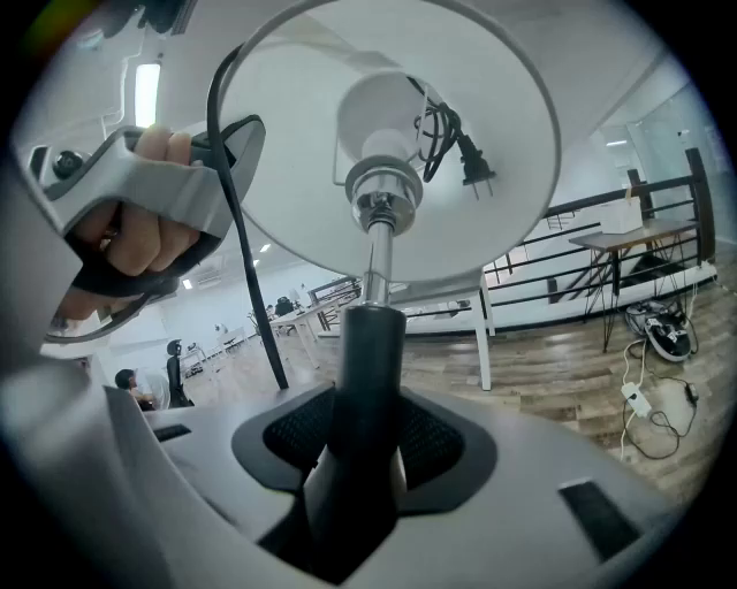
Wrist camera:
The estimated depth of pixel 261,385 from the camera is 2.23m.
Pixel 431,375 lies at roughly 1.46m from the camera.
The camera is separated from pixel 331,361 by 2.38m.
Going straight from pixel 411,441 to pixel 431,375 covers 1.64m.
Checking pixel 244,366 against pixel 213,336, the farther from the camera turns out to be pixel 213,336.
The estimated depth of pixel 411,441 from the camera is 0.07m.
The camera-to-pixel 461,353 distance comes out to 1.55m.
